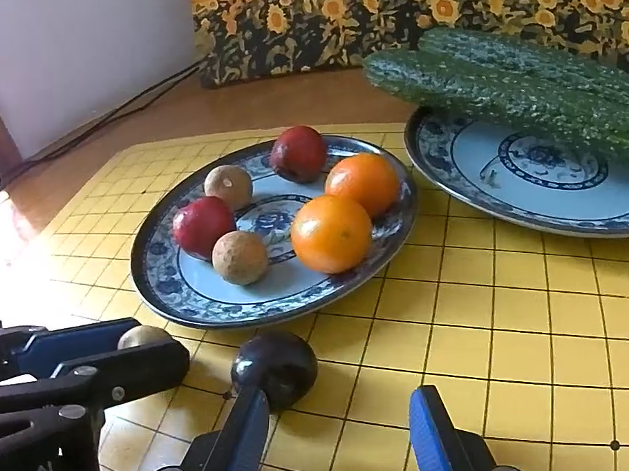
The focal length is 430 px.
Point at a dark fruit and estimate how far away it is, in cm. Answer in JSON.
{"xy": [274, 367], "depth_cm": 13.3}
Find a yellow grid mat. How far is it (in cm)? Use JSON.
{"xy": [547, 322], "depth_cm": 15.2}
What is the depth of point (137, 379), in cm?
12.7
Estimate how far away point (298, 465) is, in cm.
13.2
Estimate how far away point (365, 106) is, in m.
0.317
